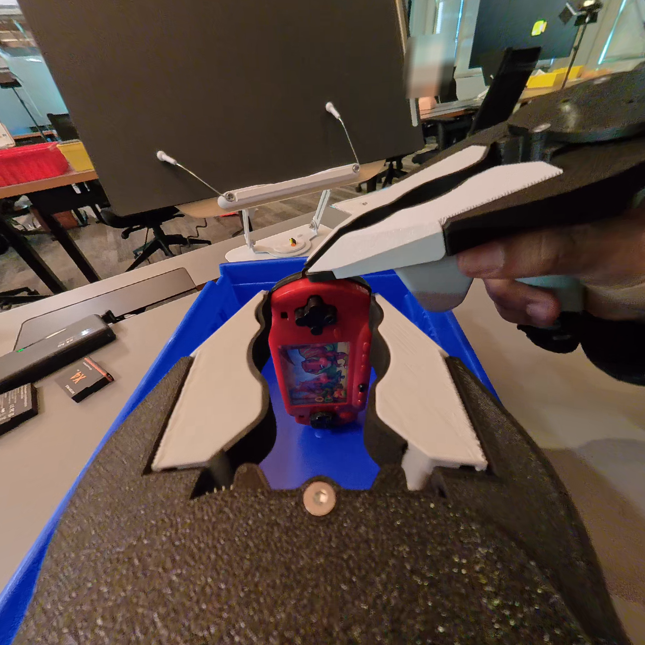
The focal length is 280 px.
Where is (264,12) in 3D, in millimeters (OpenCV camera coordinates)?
(-73, -386, 343)

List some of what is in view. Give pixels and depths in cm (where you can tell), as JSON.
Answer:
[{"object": "charger", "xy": [54, 347], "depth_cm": 34.6}, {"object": "stand", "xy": [277, 243], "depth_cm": 55.7}, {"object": "grey worktop", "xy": [96, 437]}, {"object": "red handheld game toy", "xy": [318, 353], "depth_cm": 16.3}, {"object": "blue bin", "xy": [220, 304], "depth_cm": 28.4}]

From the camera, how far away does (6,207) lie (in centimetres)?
182.4

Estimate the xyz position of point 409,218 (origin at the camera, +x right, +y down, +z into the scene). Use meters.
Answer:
(0.036, -0.043, 0.113)

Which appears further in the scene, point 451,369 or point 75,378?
point 75,378

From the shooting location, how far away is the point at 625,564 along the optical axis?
0.545ft

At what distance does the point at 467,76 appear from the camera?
14.388ft

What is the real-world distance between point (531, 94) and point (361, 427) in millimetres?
3915

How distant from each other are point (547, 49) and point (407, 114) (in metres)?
5.885

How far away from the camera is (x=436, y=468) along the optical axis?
6.2 cm

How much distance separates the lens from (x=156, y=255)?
91.02 inches

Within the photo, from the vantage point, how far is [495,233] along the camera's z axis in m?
0.102

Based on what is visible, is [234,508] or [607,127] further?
[607,127]

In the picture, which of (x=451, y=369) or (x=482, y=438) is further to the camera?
(x=451, y=369)

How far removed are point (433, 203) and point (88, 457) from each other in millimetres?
342

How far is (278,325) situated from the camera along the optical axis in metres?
0.148

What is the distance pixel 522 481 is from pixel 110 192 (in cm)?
44.3

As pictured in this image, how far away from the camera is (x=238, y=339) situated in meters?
0.099
